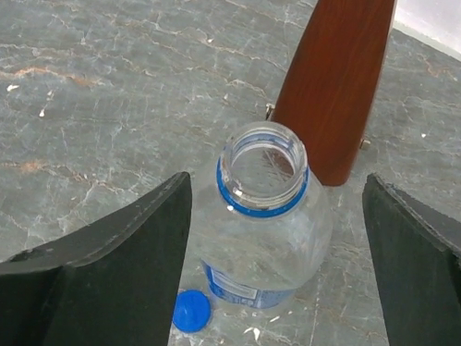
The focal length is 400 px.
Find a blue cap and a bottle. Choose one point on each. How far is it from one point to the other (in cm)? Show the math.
Blue cap: pixel (192, 303), depth ≈ 30.1 cm
Bottle: pixel (260, 207), depth ≈ 12.8 cm
Offset across the image ≈ 12.1 cm
Depth offset = 30.1 − 12.8 = 17.3 cm
Total distance = √(offset across the image² + depth offset²) = √(12.1² + 17.3²) = 21.1 cm
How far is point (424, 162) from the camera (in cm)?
39.7
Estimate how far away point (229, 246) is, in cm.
15.7
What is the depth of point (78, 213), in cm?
34.0
